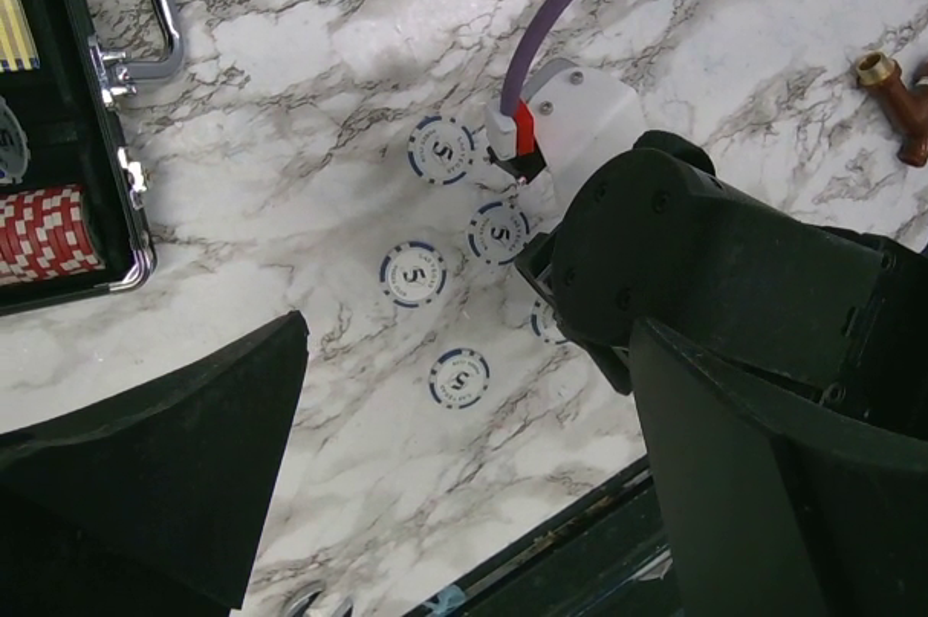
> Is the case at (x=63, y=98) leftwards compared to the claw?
Yes
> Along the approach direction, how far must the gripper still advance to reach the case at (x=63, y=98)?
5.1in
